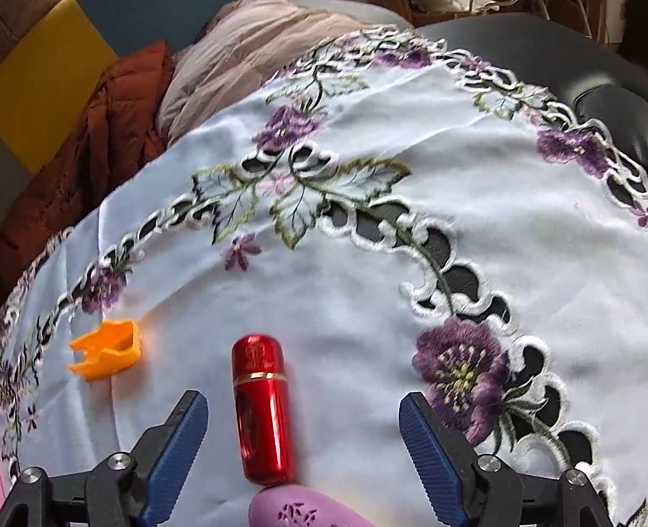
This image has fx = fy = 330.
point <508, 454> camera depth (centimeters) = 10.8
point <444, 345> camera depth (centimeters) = 14.3
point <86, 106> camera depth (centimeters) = 50.1
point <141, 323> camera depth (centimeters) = 20.6
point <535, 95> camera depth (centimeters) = 21.4
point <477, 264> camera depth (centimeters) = 16.0
